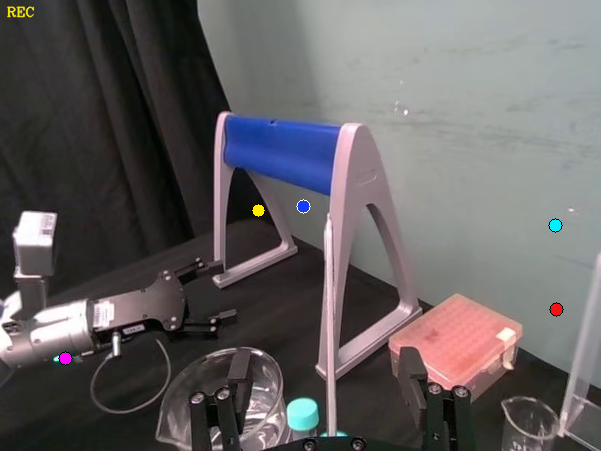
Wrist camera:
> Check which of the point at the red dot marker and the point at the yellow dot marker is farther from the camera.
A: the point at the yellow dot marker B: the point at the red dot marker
A: the point at the yellow dot marker
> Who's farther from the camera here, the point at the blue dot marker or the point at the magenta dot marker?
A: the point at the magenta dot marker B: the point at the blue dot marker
B: the point at the blue dot marker
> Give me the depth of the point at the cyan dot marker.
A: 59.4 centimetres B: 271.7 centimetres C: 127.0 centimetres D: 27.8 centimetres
A: 59.4 centimetres
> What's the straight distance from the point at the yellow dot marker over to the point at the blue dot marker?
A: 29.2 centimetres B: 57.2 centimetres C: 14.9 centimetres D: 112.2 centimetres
C: 14.9 centimetres
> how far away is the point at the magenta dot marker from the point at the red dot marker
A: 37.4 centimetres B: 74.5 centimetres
B: 74.5 centimetres
